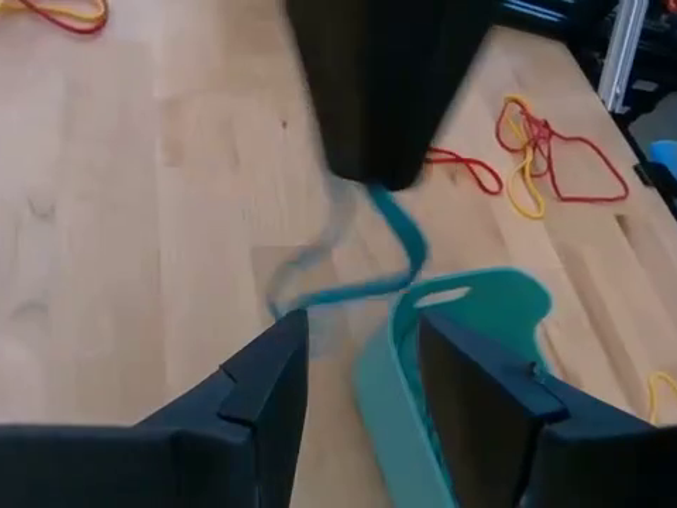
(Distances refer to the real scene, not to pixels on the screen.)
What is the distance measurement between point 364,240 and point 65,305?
0.163m

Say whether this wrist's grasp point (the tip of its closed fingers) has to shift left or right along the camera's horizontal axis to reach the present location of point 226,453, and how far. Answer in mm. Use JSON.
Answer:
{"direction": "left", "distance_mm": 18}

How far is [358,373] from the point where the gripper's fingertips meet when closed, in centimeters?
11.1

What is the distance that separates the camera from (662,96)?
0.670 m

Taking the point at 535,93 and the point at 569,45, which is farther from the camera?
the point at 569,45

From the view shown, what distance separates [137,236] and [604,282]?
1.084 ft

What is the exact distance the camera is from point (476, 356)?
80 millimetres

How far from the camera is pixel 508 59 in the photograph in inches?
18.70

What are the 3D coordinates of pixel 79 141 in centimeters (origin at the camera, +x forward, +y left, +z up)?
(23.7, 13.8, 6.0)

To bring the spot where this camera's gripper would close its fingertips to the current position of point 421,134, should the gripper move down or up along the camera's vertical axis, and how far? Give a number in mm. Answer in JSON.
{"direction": "up", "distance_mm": 36}

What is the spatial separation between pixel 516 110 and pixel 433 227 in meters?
0.196

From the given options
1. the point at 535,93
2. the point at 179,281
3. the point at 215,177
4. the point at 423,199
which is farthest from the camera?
the point at 535,93

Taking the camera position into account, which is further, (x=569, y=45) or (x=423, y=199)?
(x=569, y=45)

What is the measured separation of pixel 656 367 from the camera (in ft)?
1.076

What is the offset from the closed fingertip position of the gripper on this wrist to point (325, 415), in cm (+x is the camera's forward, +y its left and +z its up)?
(10.8, 1.3, -5.7)

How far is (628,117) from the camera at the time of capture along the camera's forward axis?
0.699m

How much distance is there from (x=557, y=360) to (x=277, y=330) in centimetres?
25.9

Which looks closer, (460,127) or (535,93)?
(460,127)

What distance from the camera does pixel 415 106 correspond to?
0.059 m

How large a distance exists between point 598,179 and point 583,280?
13.3 cm

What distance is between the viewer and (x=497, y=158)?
378mm

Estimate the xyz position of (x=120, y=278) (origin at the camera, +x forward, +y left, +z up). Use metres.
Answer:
(0.211, 0.102, -0.012)

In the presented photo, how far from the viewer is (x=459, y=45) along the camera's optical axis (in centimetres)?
5.8

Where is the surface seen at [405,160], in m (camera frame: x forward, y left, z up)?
(0.062, -0.009, 0.013)

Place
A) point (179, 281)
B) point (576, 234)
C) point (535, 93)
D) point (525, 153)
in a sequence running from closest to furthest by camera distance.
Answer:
point (179, 281), point (576, 234), point (525, 153), point (535, 93)

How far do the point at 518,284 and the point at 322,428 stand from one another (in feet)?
0.395

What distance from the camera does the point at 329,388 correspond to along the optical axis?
0.737 ft
